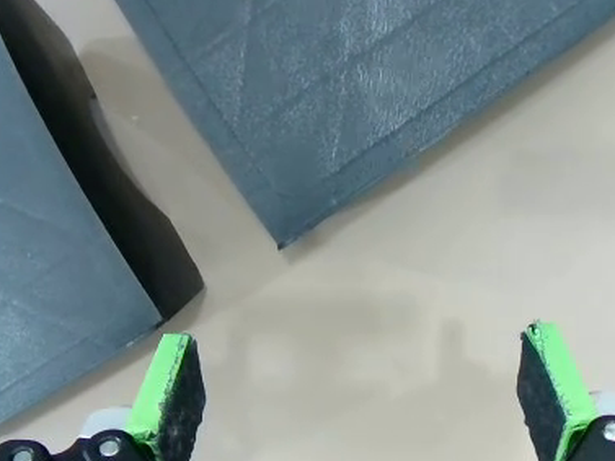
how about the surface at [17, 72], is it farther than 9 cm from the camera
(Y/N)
Y.
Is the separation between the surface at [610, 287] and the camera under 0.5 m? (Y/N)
Y.
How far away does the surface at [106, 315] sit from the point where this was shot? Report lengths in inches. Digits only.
8.6
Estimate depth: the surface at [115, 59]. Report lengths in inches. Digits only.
11.8
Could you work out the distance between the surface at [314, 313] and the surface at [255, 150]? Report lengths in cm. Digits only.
9.1
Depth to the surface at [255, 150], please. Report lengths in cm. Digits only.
20.7
